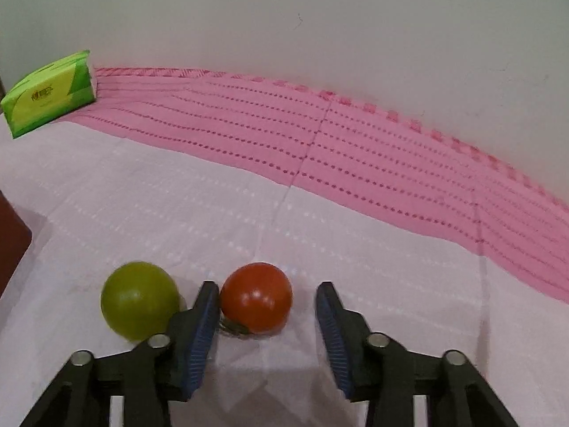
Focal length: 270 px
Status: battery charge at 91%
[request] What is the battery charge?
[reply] The battery charge is 91%.
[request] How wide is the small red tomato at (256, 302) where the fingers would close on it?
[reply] 1.2 inches.
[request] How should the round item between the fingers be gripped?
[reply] Gently, without squeezing hard
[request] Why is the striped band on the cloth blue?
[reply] The striped band on the cloth is pink, not blue.
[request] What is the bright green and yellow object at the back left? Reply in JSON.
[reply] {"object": "small plastic-wrapped packet"}
